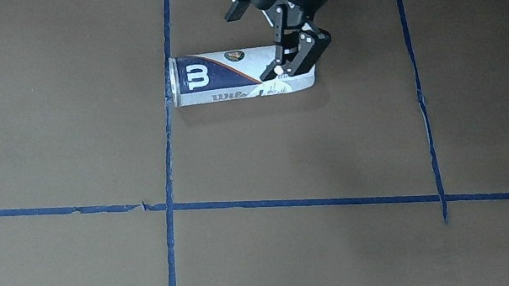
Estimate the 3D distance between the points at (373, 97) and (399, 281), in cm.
28.6
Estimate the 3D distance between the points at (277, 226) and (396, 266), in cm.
17.3
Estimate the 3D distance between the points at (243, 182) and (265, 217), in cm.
6.2
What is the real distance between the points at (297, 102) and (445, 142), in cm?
23.3
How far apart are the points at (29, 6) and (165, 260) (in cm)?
48.1
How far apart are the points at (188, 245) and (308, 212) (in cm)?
18.1
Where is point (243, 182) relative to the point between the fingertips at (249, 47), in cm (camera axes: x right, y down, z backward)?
0.1, 17.5, -14.7
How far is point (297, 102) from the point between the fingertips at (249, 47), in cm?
23.4
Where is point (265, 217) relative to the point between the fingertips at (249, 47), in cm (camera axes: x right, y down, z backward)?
3.2, 22.4, -12.3
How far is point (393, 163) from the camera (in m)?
0.880
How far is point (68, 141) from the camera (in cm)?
86.8
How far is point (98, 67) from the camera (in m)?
0.917
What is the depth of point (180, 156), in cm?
86.4
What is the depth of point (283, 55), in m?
0.645
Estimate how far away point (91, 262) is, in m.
0.799
